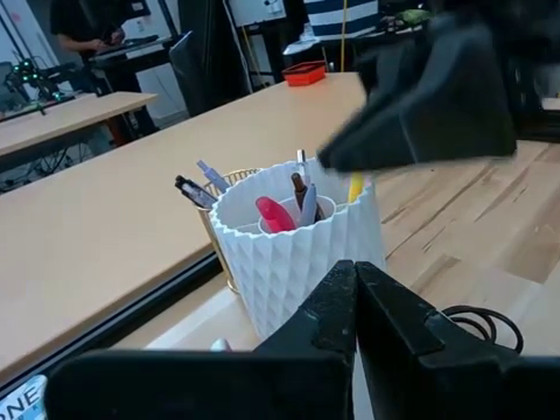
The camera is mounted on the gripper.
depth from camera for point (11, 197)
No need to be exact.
36 inches.
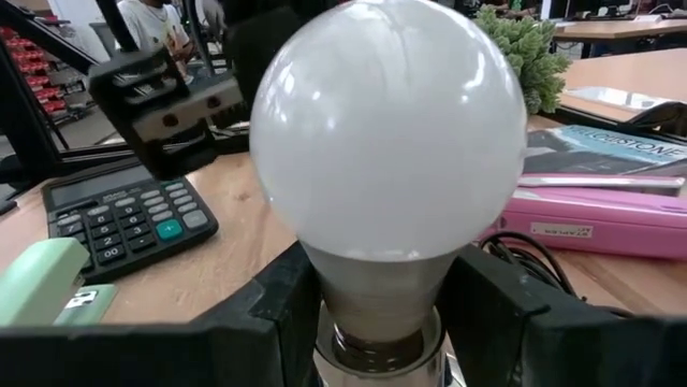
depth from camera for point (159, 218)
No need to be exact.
12 inches.
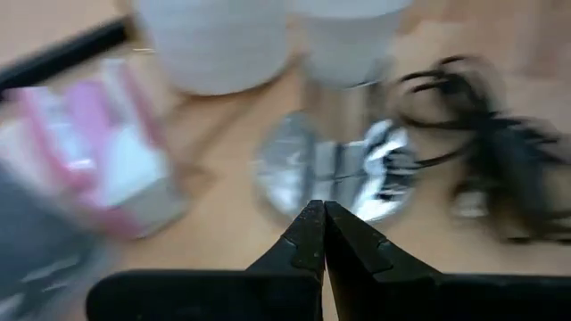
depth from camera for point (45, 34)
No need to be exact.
14 inches.
